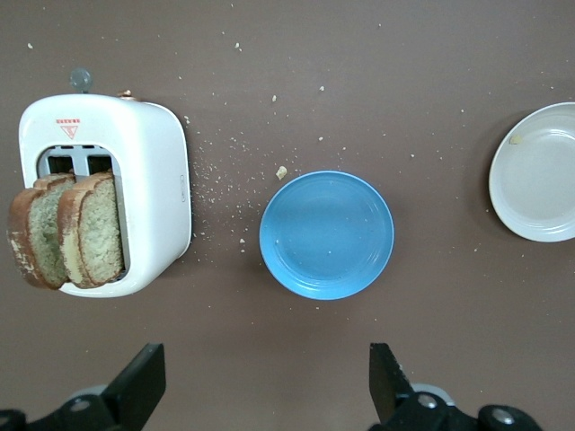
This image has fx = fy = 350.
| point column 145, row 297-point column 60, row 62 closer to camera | Point column 60, row 62 |
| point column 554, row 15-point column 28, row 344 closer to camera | Point column 554, row 15 |
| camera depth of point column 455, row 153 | 20.0 inches |
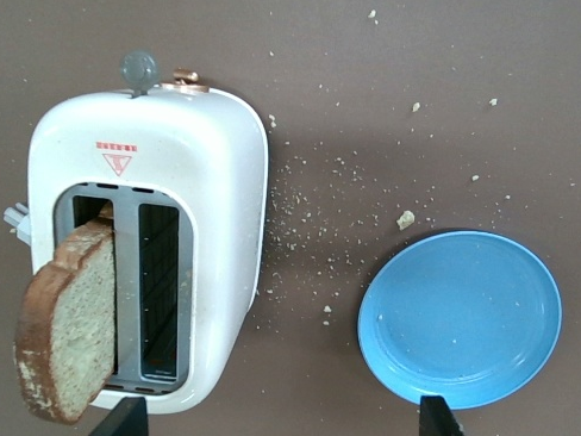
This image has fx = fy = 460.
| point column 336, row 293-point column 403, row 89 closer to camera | Point column 403, row 89 |
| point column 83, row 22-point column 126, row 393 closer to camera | Point column 126, row 393 |
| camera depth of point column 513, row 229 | 17.1 inches |
